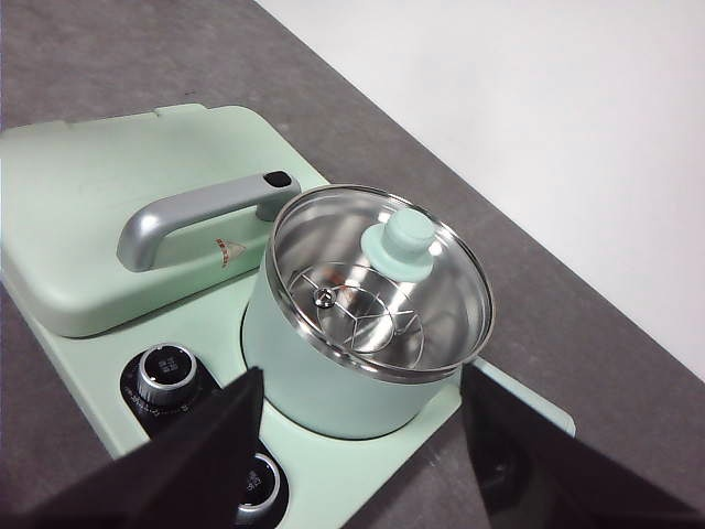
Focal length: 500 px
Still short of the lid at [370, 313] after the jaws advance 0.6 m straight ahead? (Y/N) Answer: N
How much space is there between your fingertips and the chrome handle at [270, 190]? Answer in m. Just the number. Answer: 0.264
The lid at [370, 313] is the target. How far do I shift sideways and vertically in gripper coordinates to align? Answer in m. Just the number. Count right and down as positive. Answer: +0.007, +0.101
